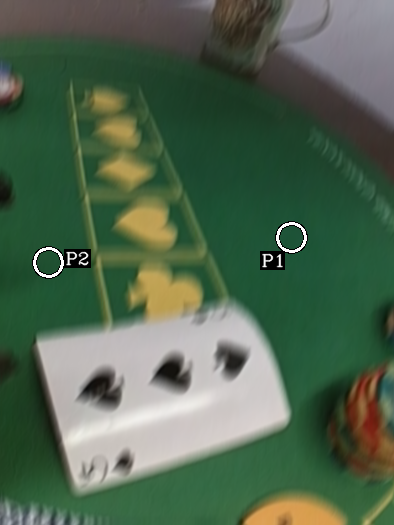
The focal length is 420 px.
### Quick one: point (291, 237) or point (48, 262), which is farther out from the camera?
Point (291, 237).

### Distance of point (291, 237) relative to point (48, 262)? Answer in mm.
134 millimeters.

